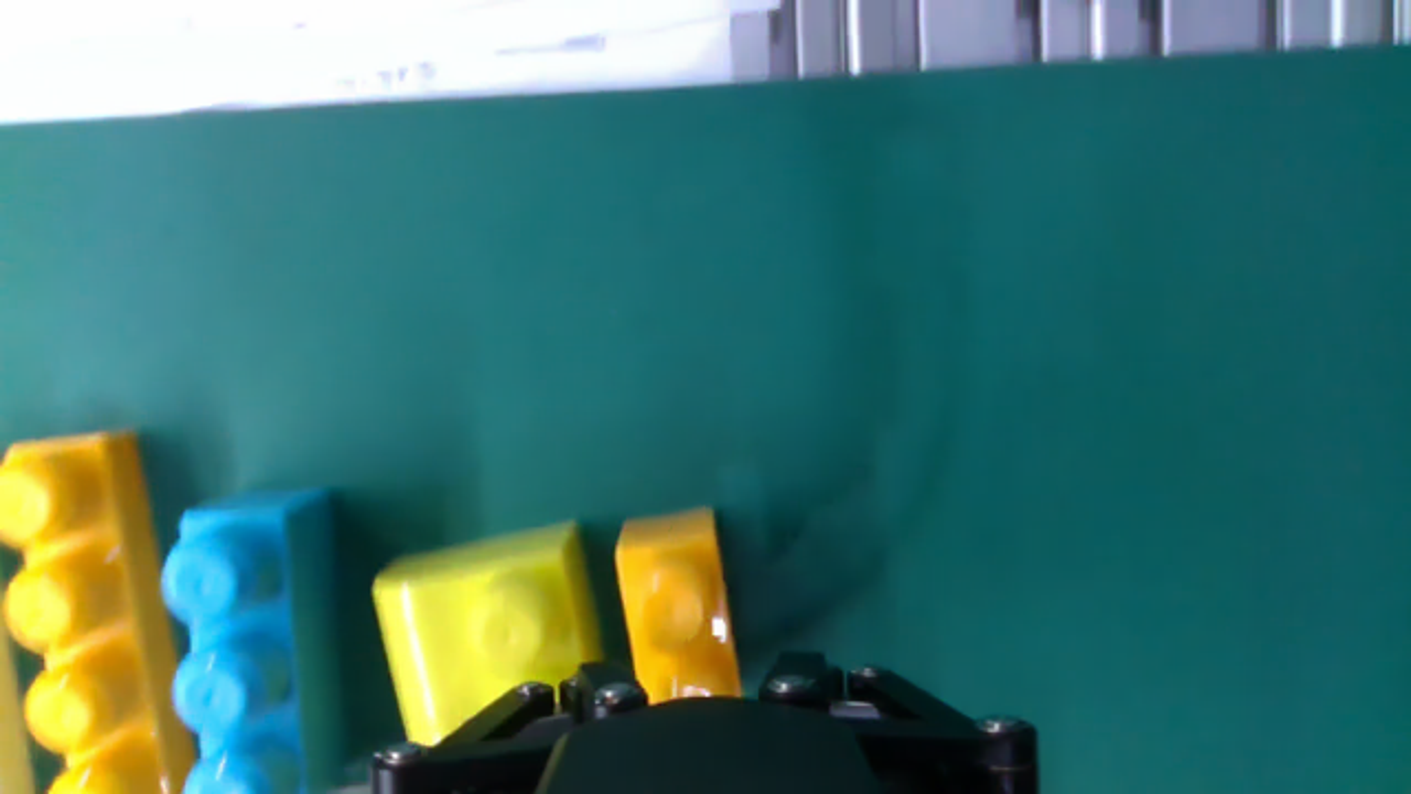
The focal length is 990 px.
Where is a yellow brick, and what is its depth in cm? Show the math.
Pixel: (669, 550)
Edge pixels: (627, 617), (727, 601)
Apparent span = √((727 − 627)² + (617 − 601)²) = 101 px
Real span ≈ 3.1 cm
Distance = focal length × real span ÷ apparent span = 990 × 3.1 ÷ 101 = 30.4 cm
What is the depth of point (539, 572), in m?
0.302
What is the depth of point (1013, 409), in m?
0.339
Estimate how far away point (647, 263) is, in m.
0.331
